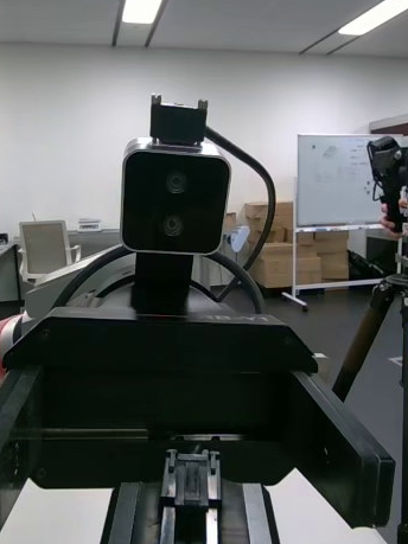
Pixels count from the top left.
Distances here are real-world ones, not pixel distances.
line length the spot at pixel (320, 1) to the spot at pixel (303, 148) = 135 cm
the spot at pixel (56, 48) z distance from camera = 493 cm
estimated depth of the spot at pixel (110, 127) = 509 cm
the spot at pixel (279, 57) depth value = 547 cm
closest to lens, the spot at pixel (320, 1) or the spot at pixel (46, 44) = the spot at pixel (320, 1)
